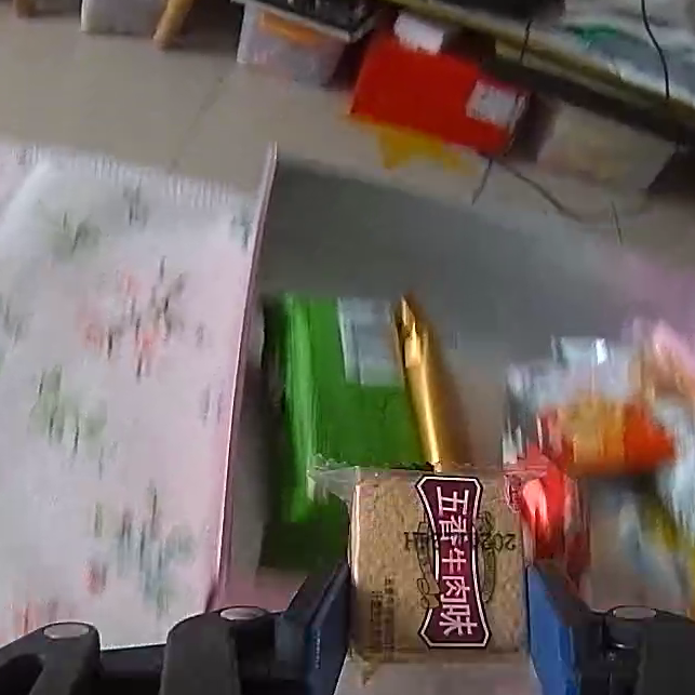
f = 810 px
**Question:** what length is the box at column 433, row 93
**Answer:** 21.5 centimetres

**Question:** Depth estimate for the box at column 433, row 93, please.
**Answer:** 99.8 centimetres

